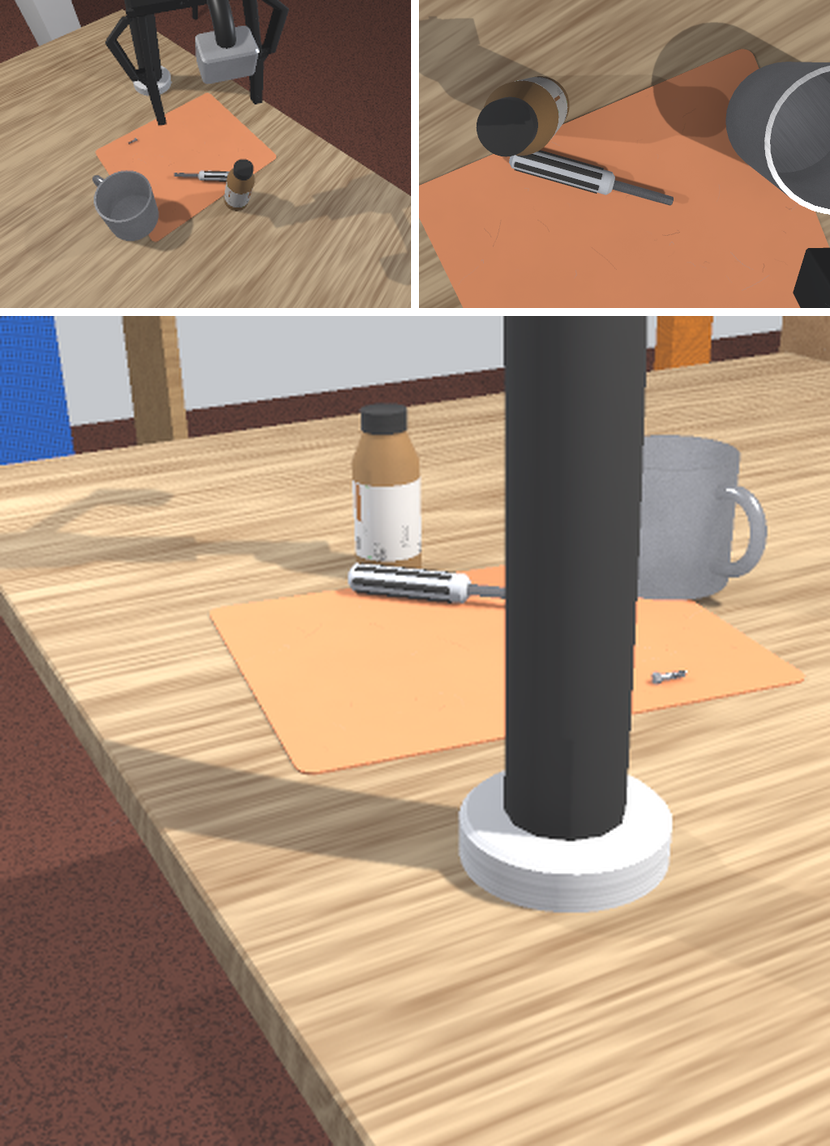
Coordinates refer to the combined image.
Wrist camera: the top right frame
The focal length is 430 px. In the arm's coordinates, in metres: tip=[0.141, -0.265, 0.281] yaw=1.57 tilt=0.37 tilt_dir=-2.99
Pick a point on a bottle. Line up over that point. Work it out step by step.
Bottle: pixel (522, 116)
Going straight down, the gripper lands at: (606, 130)
Gap right in the image: about -0.041 m
Gap up in the image: about 0.026 m
Image right, in the arm's axes = (cos(yaw), sin(yaw)) = (cos(1.57), sin(1.57)) = (0.001, 1.000)
Image up, in the arm's axes = (-sin(yaw), cos(yaw)) = (-1.000, 0.001)
Move = gap right * image right + gap up * image up = -0.041 * (0.001, 1.000) + 0.026 * (-1.000, 0.001) = (-0.026, -0.041) m
Target = tip + move = (0.141, -0.265) + (-0.026, -0.041) = (0.115, -0.306) m
Length of the move = sqrt((-0.026)^2 + (-0.041)^2) = 0.049 m
Lined up already (within 0.02 m)? 0.049 >= 0.02, so no
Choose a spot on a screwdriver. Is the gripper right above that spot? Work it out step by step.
Screwdriver: pixel (579, 175)
Going straight down, the gripper lands at: (606, 130)
Gap right in the image: about -0.020 m
Gap up in the image: about -0.030 m
Image right, in the arm's axes = (cos(yaw), sin(yaw)) = (cos(1.57), sin(1.57)) = (0.001, 1.000)
Image up, in the arm's axes = (-sin(yaw), cos(yaw)) = (-1.000, 0.001)
Move = gap right * image right + gap up * image up = -0.020 * (0.001, 1.000) + (-0.030) * (-1.000, 0.001) = (0.030, -0.020) m
Target = tip + move = (0.141, -0.265) + (0.030, -0.020) = (0.171, -0.285) m
Length of the move = sqrt(0.030^2 + (-0.020)^2) = 0.036 m
Lined up (within 0.02 m)? 0.036 >= 0.02, so no
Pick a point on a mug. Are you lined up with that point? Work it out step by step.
Mug: pixel (794, 130)
Going straight down, the gripper lands at: (606, 130)
Gap right in the image: about 0.138 m
Gap up in the image: about 0.000 m
Image right, in the arm's axes = (cos(yaw), sin(yaw)) = (cos(1.57), sin(1.57)) = (0.001, 1.000)
Image up, in the arm's axes = (-sin(yaw), cos(yaw)) = (-1.000, 0.001)
Move = gap right * image right + gap up * image up = 0.138 * (0.001, 1.000) + 0.000 * (-1.000, 0.001) = (0.000, 0.138) m
Target = tip + move = (0.141, -0.265) + (0.000, 0.138) = (0.141, -0.127) m
Length of the move = sqrt(0.000^2 + 0.138^2) = 0.138 m
Lined up (within 0.02 m)? 0.138 >= 0.02, so no
